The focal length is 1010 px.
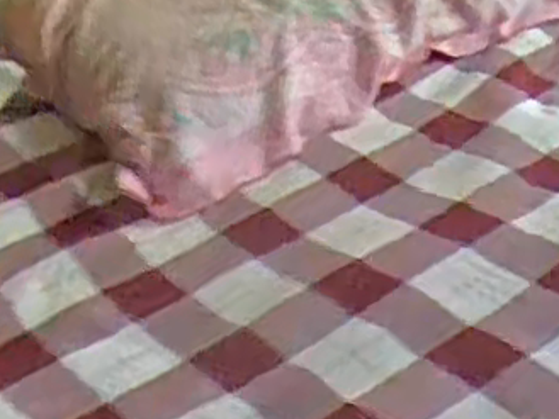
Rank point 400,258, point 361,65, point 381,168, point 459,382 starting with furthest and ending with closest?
point 361,65, point 381,168, point 400,258, point 459,382

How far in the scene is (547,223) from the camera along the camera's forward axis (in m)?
0.801

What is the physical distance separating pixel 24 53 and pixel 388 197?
398mm

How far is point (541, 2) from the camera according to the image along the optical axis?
1.074 m

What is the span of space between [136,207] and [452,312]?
286 millimetres

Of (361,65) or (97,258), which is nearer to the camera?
(97,258)

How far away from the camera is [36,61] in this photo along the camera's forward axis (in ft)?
3.282

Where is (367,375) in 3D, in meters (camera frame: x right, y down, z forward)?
(0.062, 0.117, 0.714)

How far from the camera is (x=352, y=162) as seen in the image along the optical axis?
35.37 inches

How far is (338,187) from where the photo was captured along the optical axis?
0.884 m

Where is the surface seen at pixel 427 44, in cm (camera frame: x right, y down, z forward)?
(14.8, -16.5, 100.6)

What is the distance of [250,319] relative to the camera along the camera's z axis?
30.10 inches

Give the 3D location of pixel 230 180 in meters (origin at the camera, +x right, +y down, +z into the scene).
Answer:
(-0.044, -0.026, 0.903)

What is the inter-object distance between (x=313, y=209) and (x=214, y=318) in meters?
0.150

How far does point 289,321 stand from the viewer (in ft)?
2.428

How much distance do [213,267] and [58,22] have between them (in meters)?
0.312

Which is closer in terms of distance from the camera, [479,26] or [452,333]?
[452,333]

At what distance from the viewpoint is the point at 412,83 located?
1.004 m

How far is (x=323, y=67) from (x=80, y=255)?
30.1 cm

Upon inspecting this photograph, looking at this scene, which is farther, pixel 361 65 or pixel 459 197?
pixel 361 65

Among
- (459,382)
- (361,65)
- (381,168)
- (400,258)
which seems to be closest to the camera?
(459,382)

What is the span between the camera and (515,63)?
1.000 m

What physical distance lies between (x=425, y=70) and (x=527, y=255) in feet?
0.983
